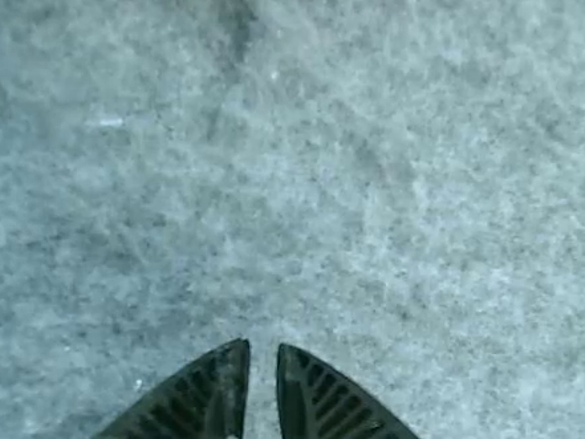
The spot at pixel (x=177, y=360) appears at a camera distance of 4.9 inches.
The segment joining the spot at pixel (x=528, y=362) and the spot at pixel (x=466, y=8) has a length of 3.4 inches.
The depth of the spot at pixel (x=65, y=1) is 5.2 inches.
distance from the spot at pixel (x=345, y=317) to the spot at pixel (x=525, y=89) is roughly 2.8 inches
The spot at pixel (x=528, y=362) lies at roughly 5.4 inches from the camera.
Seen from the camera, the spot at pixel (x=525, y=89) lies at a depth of 5.7 inches.
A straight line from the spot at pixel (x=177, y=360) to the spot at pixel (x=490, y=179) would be 3.2 inches long.
